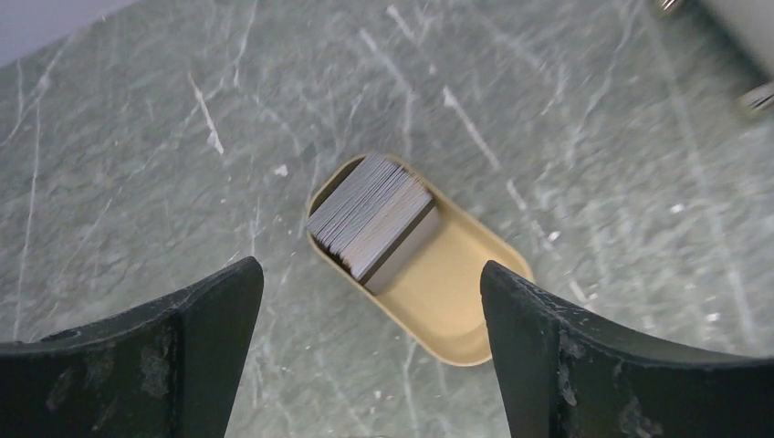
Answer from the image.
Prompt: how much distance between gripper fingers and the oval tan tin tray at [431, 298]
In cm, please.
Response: 20.6

